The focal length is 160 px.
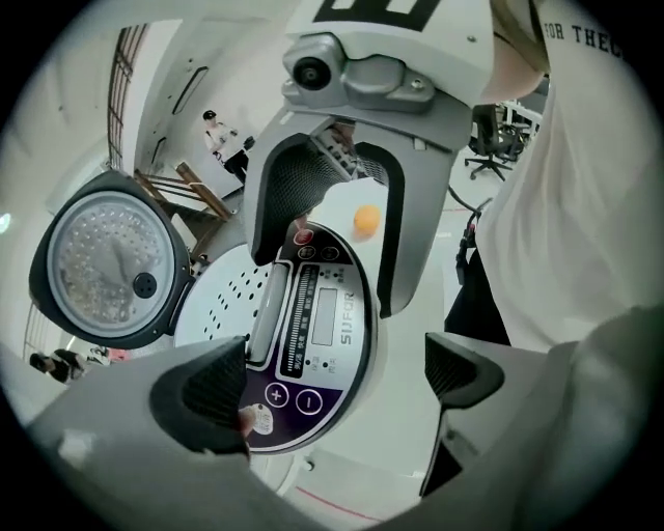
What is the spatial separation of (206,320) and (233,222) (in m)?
2.67

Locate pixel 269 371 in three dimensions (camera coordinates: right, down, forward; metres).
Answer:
(-0.041, 0.070, 0.081)

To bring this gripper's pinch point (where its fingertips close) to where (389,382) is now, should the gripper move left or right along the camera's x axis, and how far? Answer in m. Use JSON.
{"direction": "right", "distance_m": 0.084}

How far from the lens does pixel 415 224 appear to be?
0.259 feet

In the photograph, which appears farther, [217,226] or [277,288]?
[217,226]

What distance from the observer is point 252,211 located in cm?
11.1

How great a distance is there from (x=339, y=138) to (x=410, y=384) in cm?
33.5

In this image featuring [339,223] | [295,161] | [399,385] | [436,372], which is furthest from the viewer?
[339,223]

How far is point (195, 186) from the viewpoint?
1873 millimetres

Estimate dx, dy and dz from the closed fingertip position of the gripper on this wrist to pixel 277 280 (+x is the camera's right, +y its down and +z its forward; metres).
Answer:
(-0.052, -0.038, 0.007)

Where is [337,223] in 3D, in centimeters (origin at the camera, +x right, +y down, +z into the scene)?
(1.1, -11.9, 48.7)

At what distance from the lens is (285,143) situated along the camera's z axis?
0.315 ft

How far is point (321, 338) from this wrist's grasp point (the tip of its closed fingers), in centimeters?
2.4

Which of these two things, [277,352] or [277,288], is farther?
[277,288]

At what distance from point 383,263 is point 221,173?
462.1 cm

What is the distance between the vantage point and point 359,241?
416 millimetres

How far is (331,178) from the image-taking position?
0.475ft

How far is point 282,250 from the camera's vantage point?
139 mm

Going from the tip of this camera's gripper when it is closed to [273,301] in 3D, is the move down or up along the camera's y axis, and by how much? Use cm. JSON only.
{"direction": "up", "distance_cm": 2.4}

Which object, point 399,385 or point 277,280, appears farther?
point 399,385

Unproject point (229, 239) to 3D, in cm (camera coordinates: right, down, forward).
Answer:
(-152.1, -31.7, 202.1)

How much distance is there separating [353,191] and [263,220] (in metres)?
0.52

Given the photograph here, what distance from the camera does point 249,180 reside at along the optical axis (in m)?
0.11

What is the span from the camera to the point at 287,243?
0.14 meters

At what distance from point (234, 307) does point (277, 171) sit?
0.22 m

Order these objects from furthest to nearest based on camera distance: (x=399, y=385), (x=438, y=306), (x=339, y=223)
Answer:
(x=339, y=223) → (x=438, y=306) → (x=399, y=385)
